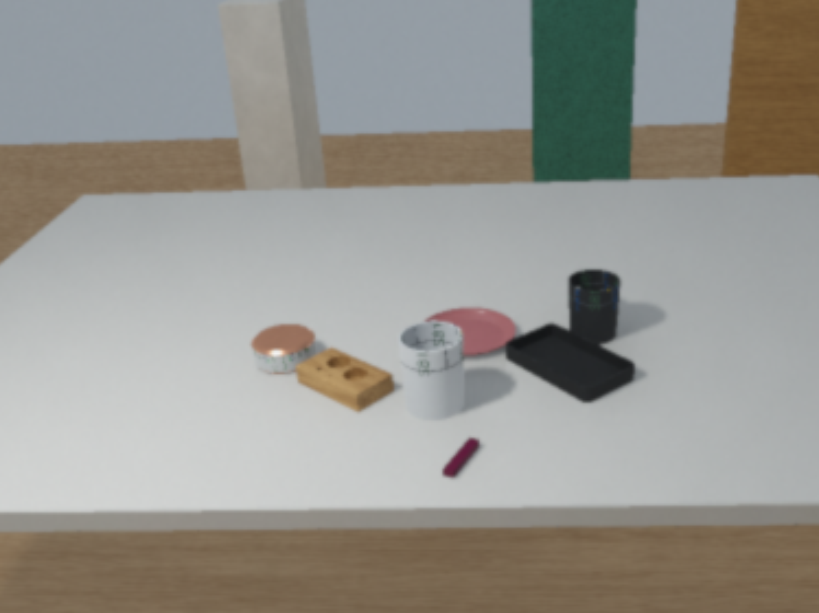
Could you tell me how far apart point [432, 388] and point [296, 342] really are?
about 236 mm

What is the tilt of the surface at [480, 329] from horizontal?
about 2°

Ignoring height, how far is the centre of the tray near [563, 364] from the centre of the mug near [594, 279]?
about 99 mm

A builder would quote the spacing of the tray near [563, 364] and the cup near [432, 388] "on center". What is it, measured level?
about 188 mm

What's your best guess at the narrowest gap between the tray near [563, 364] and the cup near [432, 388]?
about 100 mm

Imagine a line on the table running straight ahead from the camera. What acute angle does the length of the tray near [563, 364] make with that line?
about 34°

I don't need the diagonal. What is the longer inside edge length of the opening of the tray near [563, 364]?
about 151 mm

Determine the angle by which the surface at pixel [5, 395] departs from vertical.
about 90°

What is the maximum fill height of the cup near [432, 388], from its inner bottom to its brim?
about 94 mm

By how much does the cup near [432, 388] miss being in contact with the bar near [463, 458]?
about 60 mm

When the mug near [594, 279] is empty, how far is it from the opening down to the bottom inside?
about 77 mm

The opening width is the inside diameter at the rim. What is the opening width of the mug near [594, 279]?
about 68 mm

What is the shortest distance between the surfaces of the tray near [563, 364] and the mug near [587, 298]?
about 11 mm

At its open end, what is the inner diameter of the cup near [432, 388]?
about 72 mm

